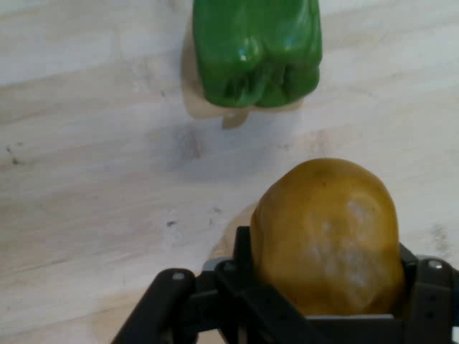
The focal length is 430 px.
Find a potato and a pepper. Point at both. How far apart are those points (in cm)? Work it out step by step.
Potato: pixel (326, 240), depth ~ 13.8 cm
Pepper: pixel (257, 50), depth ~ 21.3 cm
Offset in the image plane ~ 8.3 cm
Depth offset = 21.3 - 13.8 = 7.5 cm
Straight-line distance = sqrt(offset in the image plane**2 + depth offset**2) = sqrt(8.3**2 + 7.5**2) = 11.2 cm
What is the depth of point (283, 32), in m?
0.213
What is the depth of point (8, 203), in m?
0.254
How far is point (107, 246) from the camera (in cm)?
25.1
